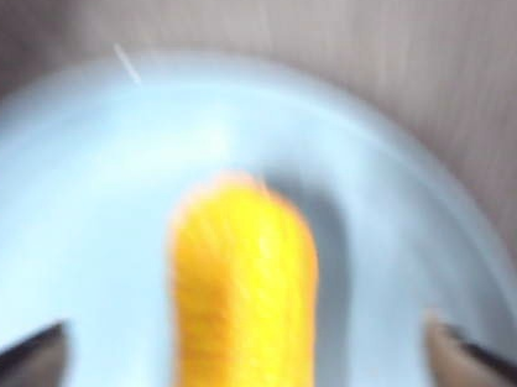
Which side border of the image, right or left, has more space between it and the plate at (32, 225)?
right
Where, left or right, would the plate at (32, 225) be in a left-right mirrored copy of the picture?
right
